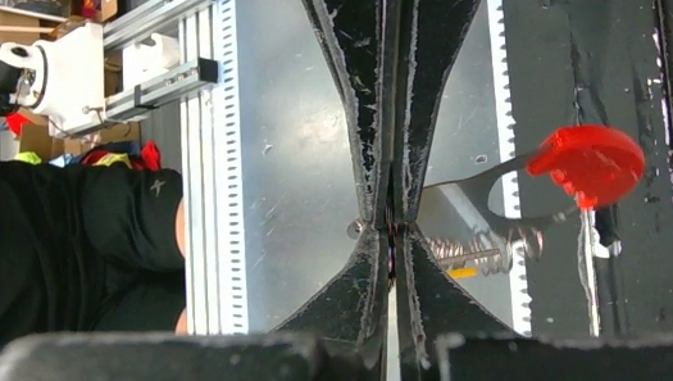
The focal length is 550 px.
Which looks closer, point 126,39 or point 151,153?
point 126,39

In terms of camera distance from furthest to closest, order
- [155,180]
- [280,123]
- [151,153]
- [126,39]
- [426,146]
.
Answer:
[151,153]
[155,180]
[126,39]
[280,123]
[426,146]

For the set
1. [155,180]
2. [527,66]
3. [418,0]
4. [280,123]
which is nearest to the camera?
[418,0]

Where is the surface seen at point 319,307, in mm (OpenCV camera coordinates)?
(-2, 18, 89)

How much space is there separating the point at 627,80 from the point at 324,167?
30.6cm

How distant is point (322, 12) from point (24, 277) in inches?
38.32

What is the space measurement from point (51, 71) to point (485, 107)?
2.181ft

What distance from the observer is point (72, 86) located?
0.841 meters

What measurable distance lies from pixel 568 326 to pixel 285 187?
0.334 meters

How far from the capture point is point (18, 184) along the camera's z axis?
960 millimetres

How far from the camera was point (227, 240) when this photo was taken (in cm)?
69.0

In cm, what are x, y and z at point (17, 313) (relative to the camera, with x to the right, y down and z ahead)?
(-49.2, 19.0, 92.5)

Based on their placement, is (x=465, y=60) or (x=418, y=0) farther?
(x=465, y=60)

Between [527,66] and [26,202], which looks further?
[26,202]

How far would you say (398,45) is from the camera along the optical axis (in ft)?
0.320

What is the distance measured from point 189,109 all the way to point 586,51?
523 millimetres

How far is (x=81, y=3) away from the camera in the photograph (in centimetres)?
270.2

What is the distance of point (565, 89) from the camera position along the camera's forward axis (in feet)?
1.302

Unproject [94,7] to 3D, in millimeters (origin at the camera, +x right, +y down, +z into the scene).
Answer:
(-1109, -850, 2647)

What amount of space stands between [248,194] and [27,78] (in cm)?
41.6

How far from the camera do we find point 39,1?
268.8 cm

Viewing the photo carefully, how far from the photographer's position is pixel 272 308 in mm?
635

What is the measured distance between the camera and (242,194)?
26.42 inches
